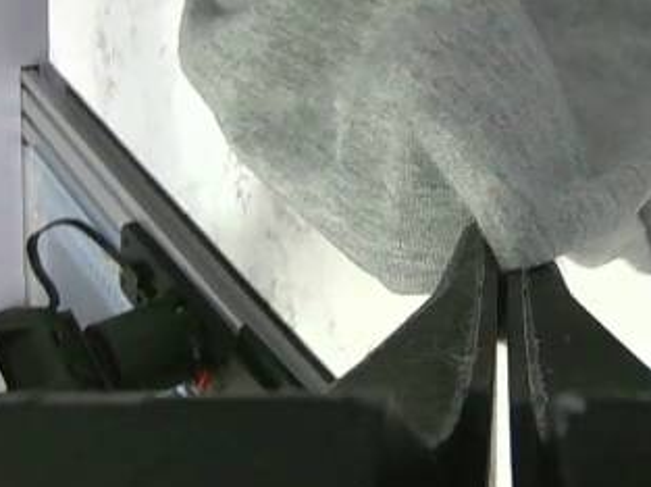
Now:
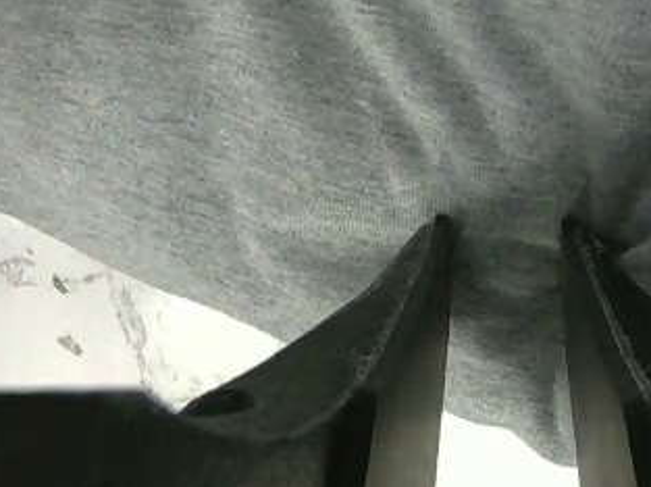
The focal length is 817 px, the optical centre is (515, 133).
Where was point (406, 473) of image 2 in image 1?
on the gripper
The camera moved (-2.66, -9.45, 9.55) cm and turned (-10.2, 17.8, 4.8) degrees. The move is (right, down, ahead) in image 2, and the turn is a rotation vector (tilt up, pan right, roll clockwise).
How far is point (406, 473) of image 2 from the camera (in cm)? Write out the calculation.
Match in image 1: it moves with the camera, so can't triangulate
Estimated depth ≈ 9.0 cm
